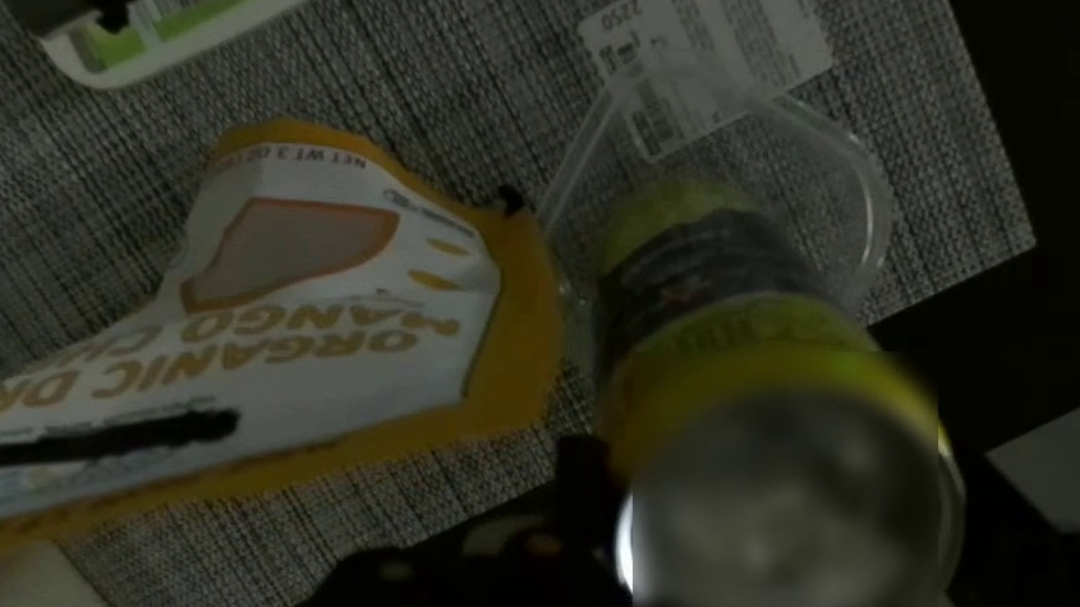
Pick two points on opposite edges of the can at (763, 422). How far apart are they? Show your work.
Physical size ≈ 4.8 cm
Edge pixels: (609, 445), (928, 399)
Apparent size = sqrt((928 - 609)^2 + (445 - 399)^2) = 322 px
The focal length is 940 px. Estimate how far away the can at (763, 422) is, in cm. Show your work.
Distance = focal length * physical size / apparent size = 940 * 4.8 / 322 = 14.0 cm
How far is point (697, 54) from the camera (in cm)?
26.8
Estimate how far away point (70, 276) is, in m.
0.288
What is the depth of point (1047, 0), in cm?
26.2
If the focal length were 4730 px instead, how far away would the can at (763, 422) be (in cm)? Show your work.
Distance = focal length * physical size / apparent size = 4730 * 4.8 / 322 = 70.5 cm
